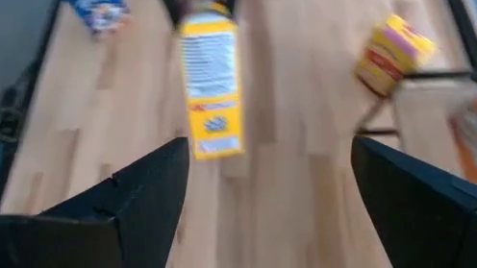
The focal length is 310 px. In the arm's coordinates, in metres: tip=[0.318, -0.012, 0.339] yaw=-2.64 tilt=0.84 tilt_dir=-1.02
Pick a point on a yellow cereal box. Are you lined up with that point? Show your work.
Yellow cereal box: pixel (397, 50)
Where the gripper would land if lowered vertically: (266, 229)
Offset right in the image ≈ 0.171 m
Offset up in the image ≈ 0.200 m
Image right, in the arm's axes = (cos(yaw), sin(yaw)) = (cos(-2.64), sin(-2.64)) = (-0.877, -0.481)
Image up, in the arm's axes = (-sin(yaw), cos(yaw)) = (0.481, -0.877)
Move = offset right × image right + offset up × image up = 0.171 × (-0.877, -0.481) + 0.200 × (0.481, -0.877) = (-0.054, -0.258) m
Target = tip + move = (0.318, -0.012) + (-0.054, -0.258) = (0.264, -0.270) m
Distance to move = √((-0.054)² + (-0.258)²) = 0.264 m
Lined up (within 0.02 m)? 0.264 ≥ 0.02, so no
